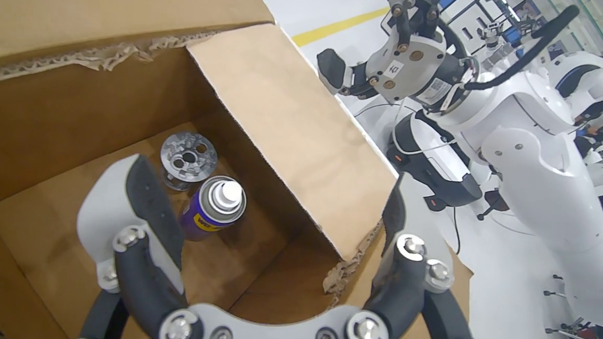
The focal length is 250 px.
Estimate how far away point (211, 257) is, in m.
0.29
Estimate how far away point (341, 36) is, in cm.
236.5
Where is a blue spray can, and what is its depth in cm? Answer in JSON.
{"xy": [216, 209], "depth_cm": 21.1}
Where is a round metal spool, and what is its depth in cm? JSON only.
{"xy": [188, 154], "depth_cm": 26.8}
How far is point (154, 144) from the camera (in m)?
0.31
